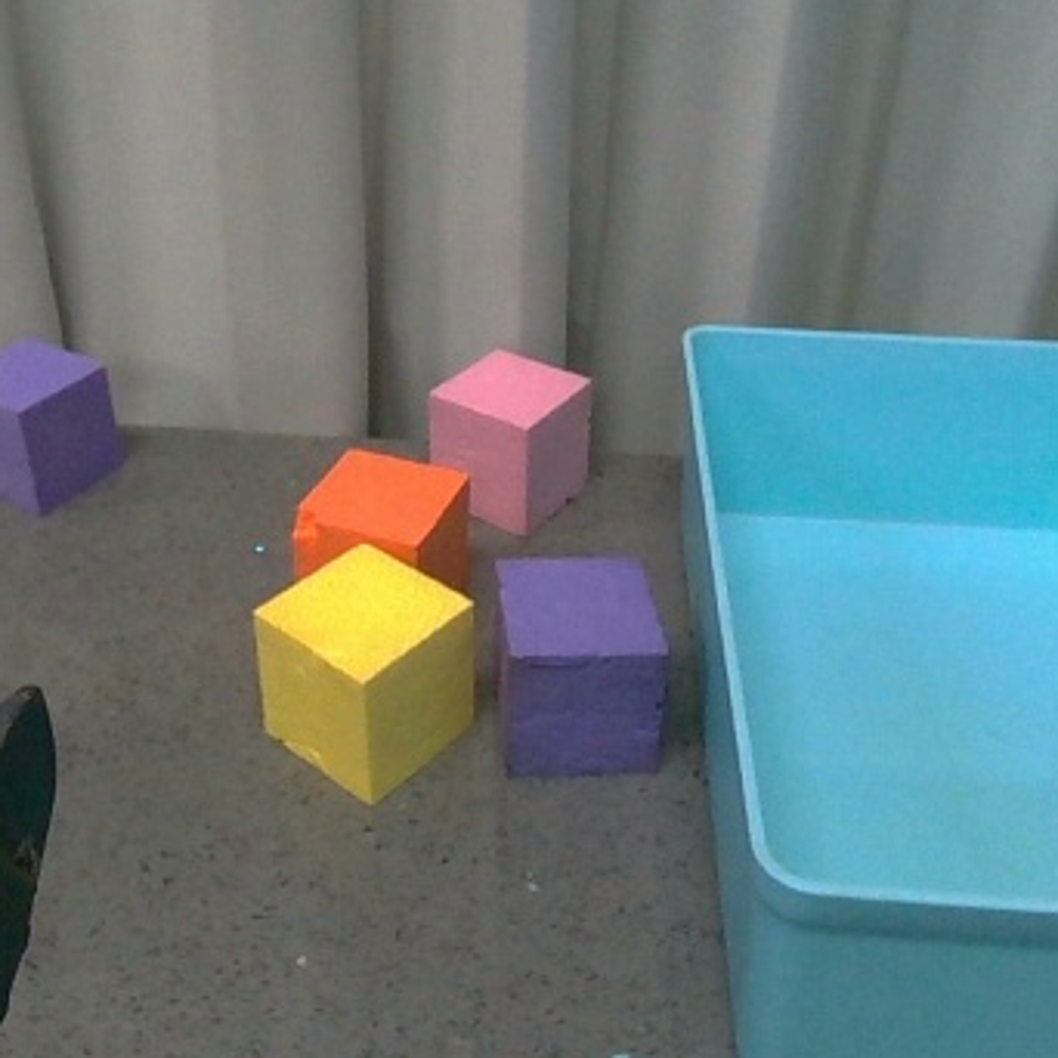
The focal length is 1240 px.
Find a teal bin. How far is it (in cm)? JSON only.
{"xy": [945, 536], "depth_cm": 60.6}
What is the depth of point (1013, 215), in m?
0.611
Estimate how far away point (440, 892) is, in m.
0.423
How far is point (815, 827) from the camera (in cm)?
44.4
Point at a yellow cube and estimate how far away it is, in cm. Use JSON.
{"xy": [366, 645], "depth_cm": 44.1}
